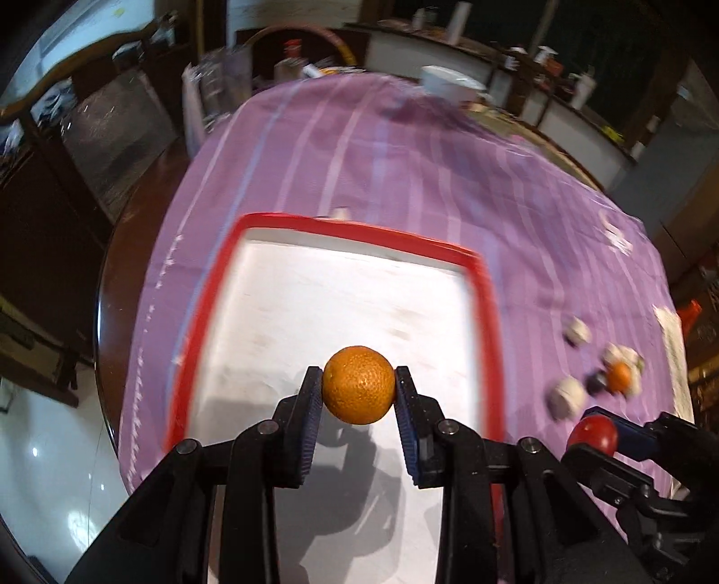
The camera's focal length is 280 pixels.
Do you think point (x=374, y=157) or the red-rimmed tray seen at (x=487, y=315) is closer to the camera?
The red-rimmed tray seen at (x=487, y=315) is nearer.
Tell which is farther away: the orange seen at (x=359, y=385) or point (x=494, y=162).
That would be point (x=494, y=162).
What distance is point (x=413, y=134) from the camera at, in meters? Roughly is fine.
0.34 meters from the camera.
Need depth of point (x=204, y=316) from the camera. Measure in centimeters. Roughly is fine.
Roughly 16 centimeters.
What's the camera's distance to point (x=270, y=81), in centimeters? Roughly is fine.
Somewhere near 46 centimeters.
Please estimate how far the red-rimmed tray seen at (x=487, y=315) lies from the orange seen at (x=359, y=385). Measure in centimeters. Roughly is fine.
Looks like 14 centimeters.
